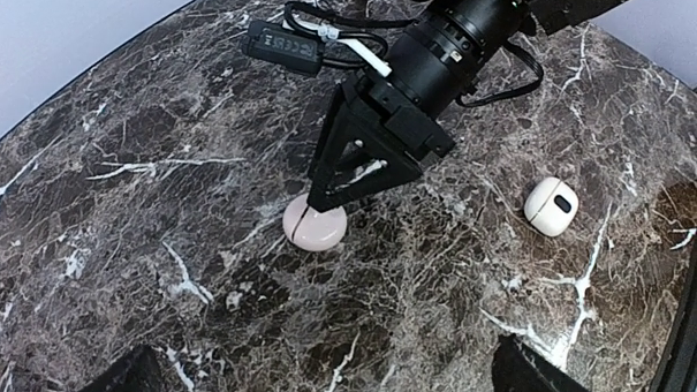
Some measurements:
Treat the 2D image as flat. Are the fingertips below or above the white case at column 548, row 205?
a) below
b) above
a
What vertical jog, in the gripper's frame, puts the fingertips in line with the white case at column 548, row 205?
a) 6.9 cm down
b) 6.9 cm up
a
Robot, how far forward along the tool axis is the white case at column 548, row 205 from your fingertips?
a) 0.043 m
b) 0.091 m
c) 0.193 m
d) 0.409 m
c
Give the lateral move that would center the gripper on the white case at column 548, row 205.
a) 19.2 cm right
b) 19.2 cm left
a
